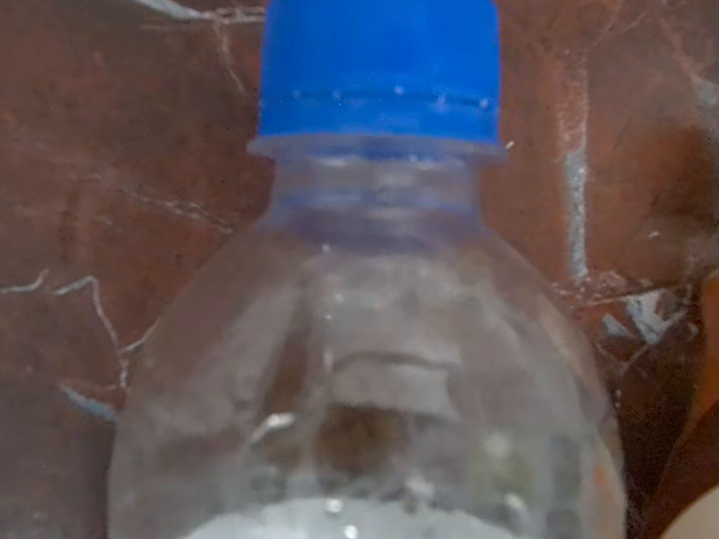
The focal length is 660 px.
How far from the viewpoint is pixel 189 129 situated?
0.11 meters

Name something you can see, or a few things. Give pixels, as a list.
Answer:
- blue-capped bottle (369, 351)

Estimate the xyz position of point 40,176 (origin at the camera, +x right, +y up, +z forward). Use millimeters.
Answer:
(-51, 14, 105)

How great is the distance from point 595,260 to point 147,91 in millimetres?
86

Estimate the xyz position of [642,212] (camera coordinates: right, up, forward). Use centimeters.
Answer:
(5.5, 1.1, 12.7)

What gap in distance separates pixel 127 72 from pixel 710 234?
113mm

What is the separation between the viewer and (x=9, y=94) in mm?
103

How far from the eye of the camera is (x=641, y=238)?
0.13m

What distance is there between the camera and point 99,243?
4.24 inches

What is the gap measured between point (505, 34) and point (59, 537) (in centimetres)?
11.1

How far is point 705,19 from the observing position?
126mm

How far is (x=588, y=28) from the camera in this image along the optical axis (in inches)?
4.78

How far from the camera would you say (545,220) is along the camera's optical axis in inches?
4.86

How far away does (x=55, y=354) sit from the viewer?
0.11 m

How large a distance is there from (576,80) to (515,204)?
0.03m

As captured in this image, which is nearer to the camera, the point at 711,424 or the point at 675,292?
the point at 711,424
